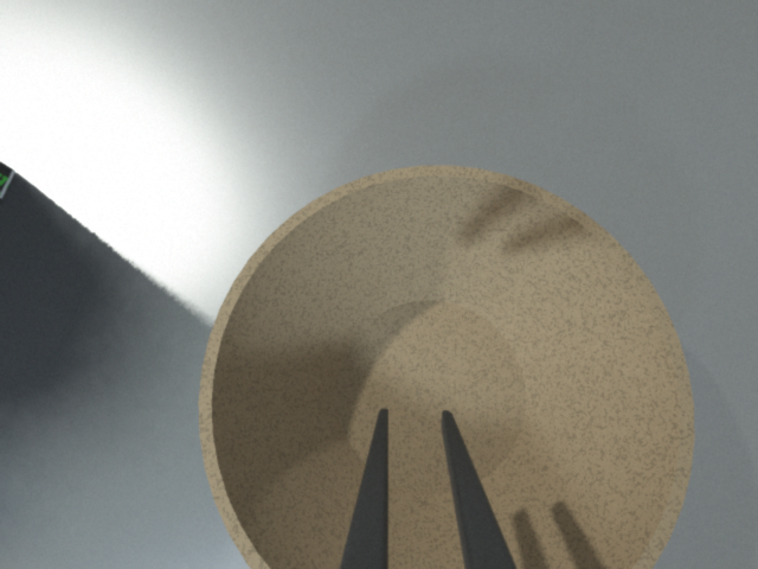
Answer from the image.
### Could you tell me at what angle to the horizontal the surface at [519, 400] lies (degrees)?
1 degree.

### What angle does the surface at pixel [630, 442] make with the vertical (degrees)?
34 degrees.

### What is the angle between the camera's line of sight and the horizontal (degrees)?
75 degrees.

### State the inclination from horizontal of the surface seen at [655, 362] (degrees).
67 degrees.

